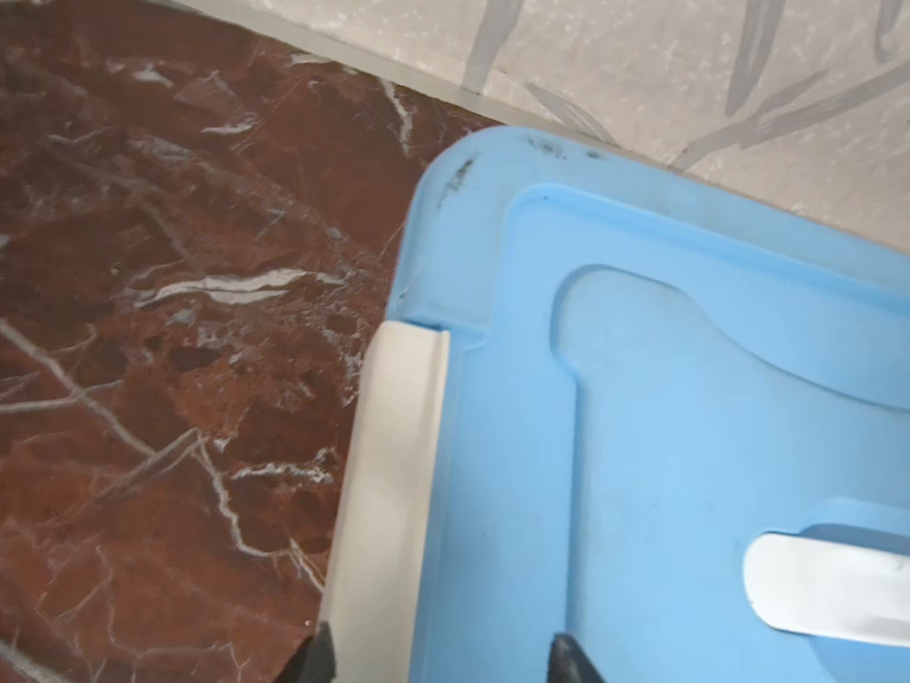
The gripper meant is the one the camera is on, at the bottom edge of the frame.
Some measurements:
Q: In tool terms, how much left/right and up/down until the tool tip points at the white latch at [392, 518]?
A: 1.0 cm to the left, 1.0 cm up.
